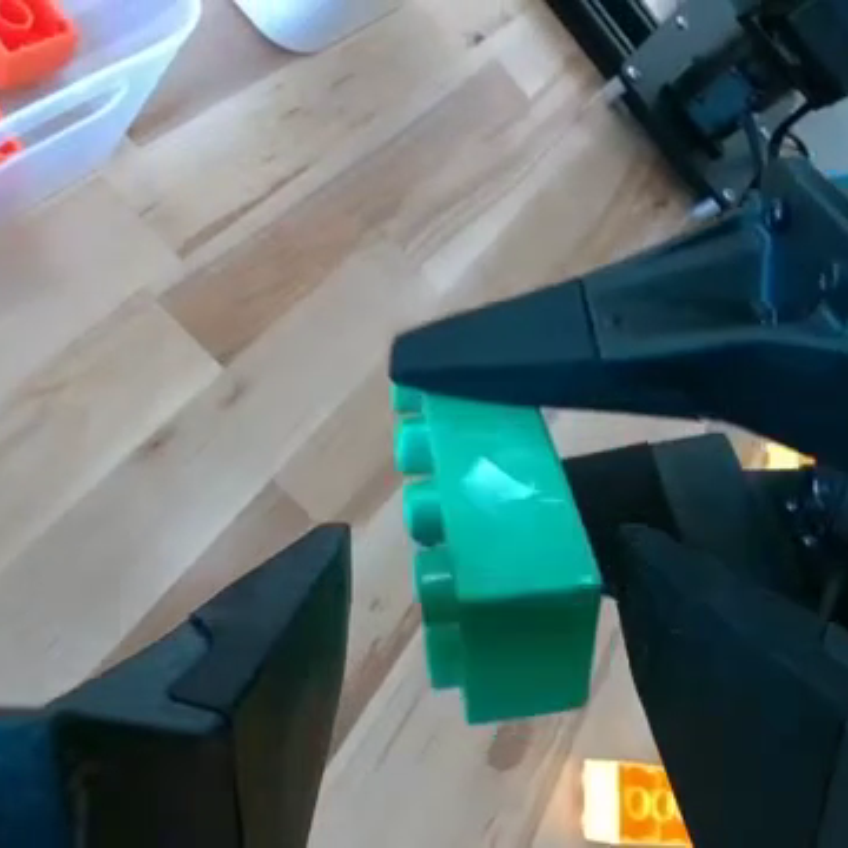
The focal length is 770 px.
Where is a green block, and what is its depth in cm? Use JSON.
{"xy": [507, 573], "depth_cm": 10.6}
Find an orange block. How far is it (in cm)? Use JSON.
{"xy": [15, 34], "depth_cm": 27.7}
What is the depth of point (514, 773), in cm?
32.6
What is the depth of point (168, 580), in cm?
27.3
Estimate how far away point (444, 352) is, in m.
0.132
